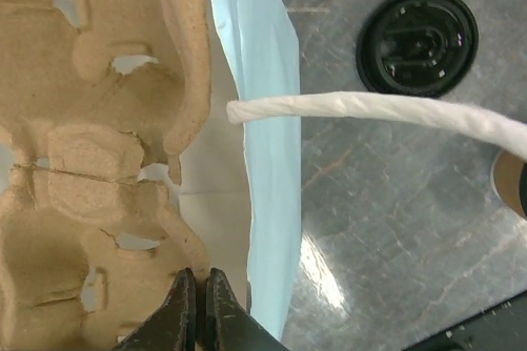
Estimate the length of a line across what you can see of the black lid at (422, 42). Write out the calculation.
Real span ~ 8.8 cm
Edges: (358, 42), (477, 42)
Span in pixels = 477 - 358 = 119 px
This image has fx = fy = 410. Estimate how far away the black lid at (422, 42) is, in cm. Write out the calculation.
Distance from the camera = focal length * real span / span in pixels = 410 * 8.8 / 119 = 30.3 cm
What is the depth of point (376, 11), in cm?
33.2
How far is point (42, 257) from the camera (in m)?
0.147
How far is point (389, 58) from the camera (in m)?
0.324
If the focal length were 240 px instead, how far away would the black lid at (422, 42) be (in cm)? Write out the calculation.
Distance from the camera = focal length * real span / span in pixels = 240 * 8.8 / 119 = 17.7 cm
